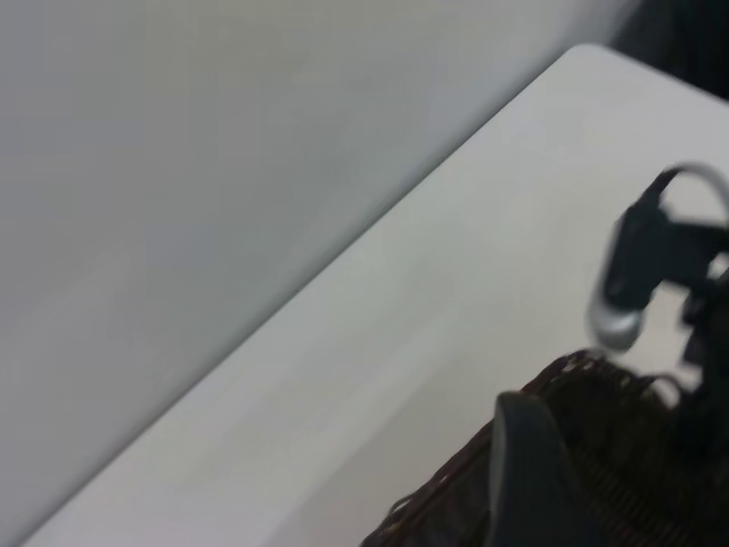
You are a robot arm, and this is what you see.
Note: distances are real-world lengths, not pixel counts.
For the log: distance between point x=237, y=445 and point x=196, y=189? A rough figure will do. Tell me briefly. I'd say 0.24 m.
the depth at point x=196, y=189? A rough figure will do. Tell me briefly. Its depth is about 0.52 m.
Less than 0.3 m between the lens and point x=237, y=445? No.
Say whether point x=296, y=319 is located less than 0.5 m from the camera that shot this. No.
